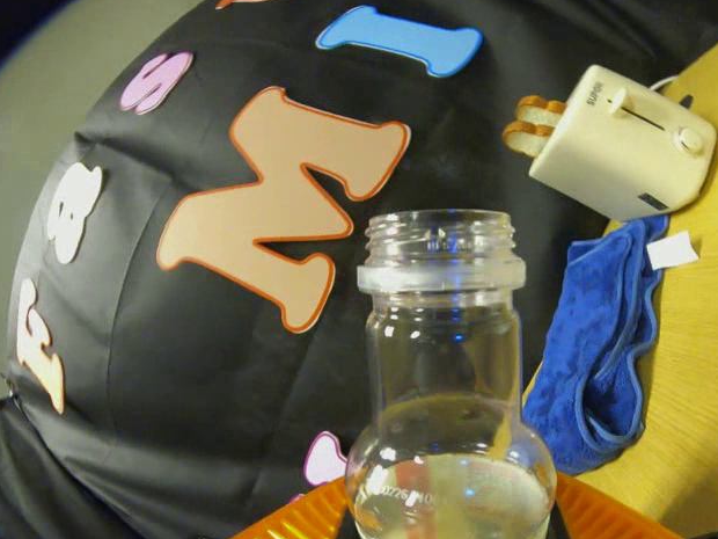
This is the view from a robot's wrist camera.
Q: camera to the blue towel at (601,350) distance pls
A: 10.1 inches.
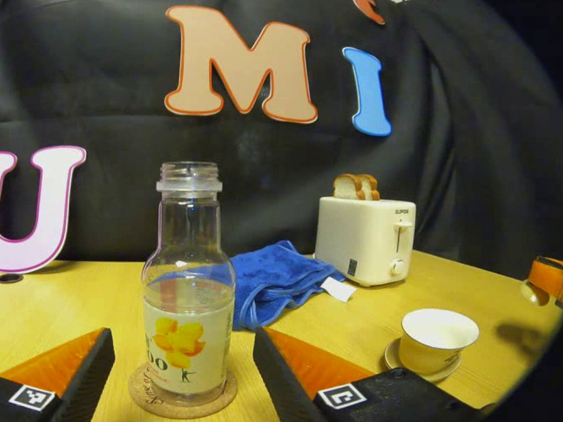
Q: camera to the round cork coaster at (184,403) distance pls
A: 5.7 inches.
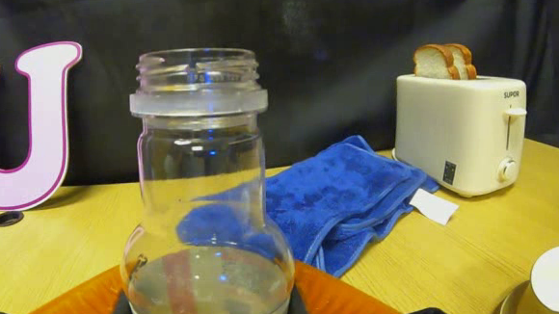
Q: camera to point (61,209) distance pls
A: 15.2 inches.
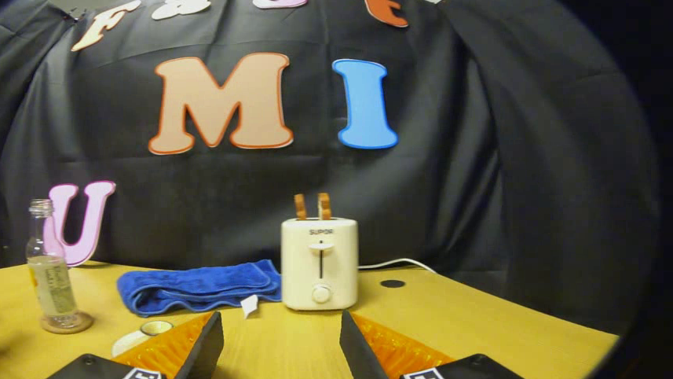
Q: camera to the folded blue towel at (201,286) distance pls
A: 16.0 inches.
